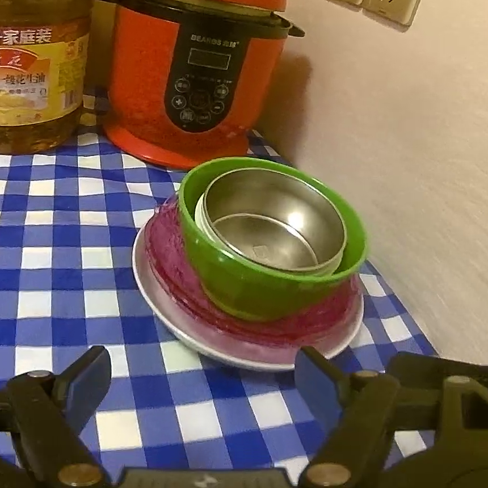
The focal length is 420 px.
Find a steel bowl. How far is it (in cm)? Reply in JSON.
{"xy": [277, 221], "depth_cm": 35.9}
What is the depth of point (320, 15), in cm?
51.2
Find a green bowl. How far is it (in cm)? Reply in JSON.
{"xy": [251, 292], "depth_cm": 28.4}
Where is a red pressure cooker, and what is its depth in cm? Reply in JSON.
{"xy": [201, 33], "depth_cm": 40.0}
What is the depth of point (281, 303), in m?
0.29
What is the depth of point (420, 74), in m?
0.38
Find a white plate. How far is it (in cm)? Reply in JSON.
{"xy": [204, 338], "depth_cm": 29.1}
